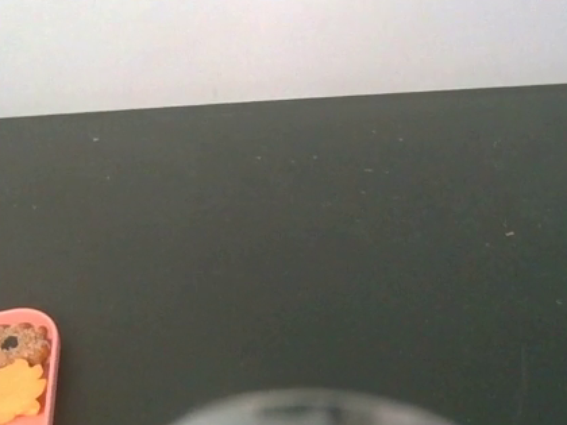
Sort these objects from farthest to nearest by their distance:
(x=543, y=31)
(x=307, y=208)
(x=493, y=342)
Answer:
(x=543, y=31) → (x=307, y=208) → (x=493, y=342)

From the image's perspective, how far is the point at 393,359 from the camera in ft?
1.11

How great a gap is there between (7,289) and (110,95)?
9.83 inches

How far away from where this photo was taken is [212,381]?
0.34 metres

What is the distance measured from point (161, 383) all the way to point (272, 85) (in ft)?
1.08

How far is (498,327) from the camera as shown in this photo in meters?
0.35

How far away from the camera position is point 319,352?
34.7 cm

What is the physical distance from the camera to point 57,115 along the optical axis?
582mm

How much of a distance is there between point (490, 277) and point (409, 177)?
0.11 meters

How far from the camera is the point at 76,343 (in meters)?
0.37

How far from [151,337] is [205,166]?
0.17 metres

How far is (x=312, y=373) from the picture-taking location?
33.7 centimetres

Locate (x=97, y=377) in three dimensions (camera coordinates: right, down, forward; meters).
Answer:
(-0.114, 0.101, 0.349)

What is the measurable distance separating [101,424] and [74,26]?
1.230 feet

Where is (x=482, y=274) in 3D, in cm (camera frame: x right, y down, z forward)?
(12.7, 4.0, 37.7)

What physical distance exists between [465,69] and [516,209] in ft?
0.60

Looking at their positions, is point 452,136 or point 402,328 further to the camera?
point 452,136

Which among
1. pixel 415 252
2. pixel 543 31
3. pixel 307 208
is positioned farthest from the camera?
pixel 543 31

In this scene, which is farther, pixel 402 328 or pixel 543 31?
pixel 543 31

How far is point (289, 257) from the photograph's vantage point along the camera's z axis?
1.335 feet

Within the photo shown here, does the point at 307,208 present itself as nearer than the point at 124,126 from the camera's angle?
Yes

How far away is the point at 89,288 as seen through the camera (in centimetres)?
40.5

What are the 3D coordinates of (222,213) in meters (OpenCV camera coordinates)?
(-0.047, 0.002, 0.446)
